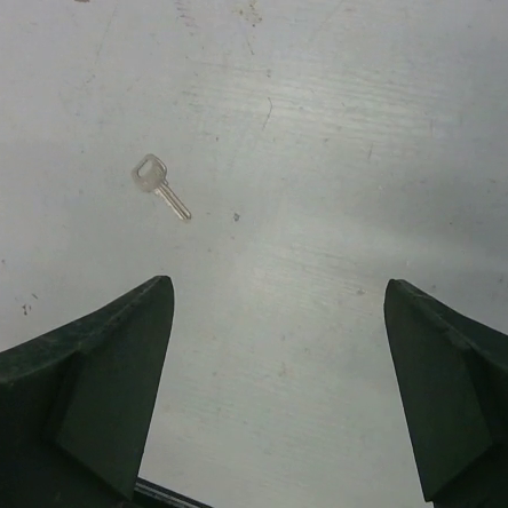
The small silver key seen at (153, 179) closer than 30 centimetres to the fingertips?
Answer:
yes
